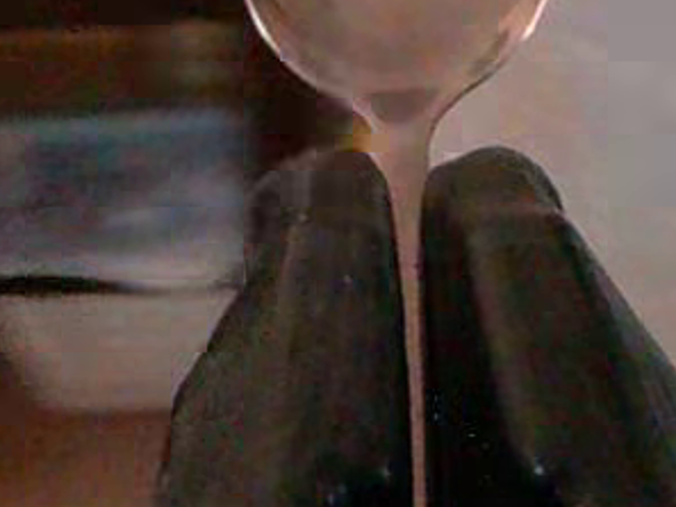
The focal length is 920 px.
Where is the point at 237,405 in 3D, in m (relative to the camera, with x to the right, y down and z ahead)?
(-0.007, 0.010, 0.064)

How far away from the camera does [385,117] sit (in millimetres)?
116

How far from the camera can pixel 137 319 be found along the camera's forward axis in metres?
1.014

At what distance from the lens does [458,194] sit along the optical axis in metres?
0.085

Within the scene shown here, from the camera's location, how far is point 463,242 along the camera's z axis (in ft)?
0.249

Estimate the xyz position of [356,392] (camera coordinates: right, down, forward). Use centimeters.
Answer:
(0.1, 0.9, 6.4)

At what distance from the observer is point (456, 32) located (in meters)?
0.114

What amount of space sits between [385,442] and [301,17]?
0.069m

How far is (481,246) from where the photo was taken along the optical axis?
0.243ft

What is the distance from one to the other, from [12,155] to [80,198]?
9.7 centimetres

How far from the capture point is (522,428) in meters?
0.063

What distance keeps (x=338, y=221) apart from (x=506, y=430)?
0.077ft

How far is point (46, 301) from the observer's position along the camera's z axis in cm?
100.7

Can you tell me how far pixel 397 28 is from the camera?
0.115 m

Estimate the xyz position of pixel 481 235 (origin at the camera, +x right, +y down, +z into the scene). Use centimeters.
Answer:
(1.1, -0.2, 7.5)
